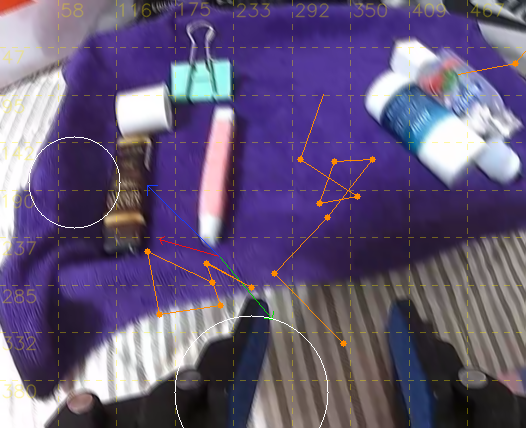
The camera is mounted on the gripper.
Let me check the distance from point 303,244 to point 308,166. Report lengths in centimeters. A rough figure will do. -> Around 7 cm
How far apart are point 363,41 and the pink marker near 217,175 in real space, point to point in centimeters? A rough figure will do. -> Around 19 cm
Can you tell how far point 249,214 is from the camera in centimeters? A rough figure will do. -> Around 19 cm
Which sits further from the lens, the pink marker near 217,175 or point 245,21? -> Point 245,21
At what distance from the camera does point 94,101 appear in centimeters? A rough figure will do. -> Around 23 cm
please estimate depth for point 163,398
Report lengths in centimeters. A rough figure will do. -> Around 7 cm
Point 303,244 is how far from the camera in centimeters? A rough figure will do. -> Around 15 cm
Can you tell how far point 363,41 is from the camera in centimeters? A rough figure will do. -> Around 28 cm
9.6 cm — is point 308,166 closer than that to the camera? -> No
